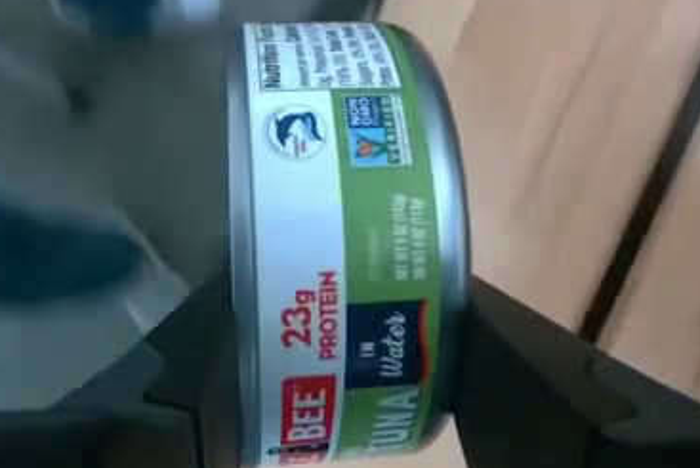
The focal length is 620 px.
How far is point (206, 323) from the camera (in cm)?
8.0
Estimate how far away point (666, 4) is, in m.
0.32
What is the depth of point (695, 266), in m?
0.32
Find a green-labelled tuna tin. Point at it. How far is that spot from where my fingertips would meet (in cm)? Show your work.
Where the fingertips would meet: at (359, 290), depth ≈ 10.9 cm
Green-labelled tuna tin: at (344, 222), depth ≈ 8.6 cm
Ahead = object depth - fingertip depth = 8.6 - 10.9 = -2.3 cm
Right of the fingertips ≈ -0.4 cm
Down from the fingertips ≈ -1.3 cm
Straight-line distance = sqrt(ahead^2 + right^2 + down^2) = sqrt((-2.3)^2 + (-0.4)^2 + (-1.3)^2) = 2.7 cm
